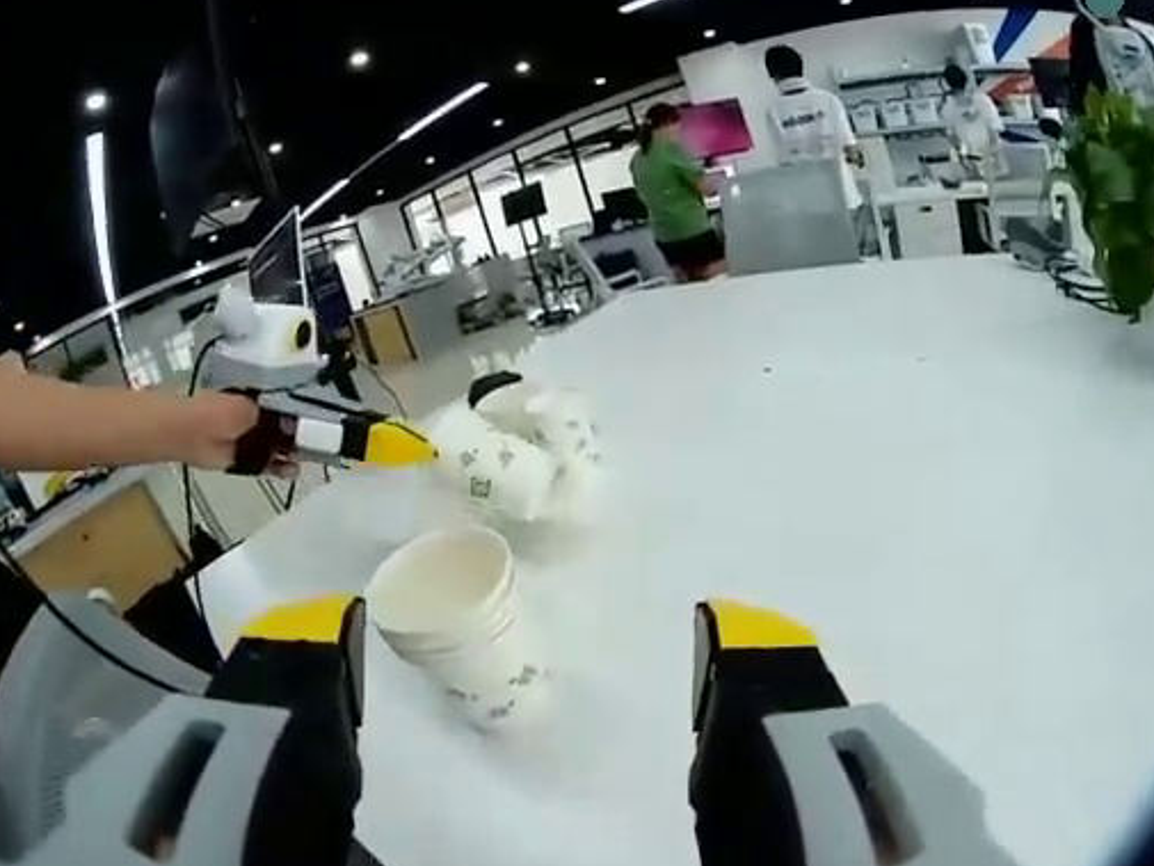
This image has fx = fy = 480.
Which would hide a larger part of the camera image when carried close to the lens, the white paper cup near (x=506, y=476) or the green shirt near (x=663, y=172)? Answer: The green shirt
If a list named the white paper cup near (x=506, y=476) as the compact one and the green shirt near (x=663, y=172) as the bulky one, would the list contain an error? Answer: No
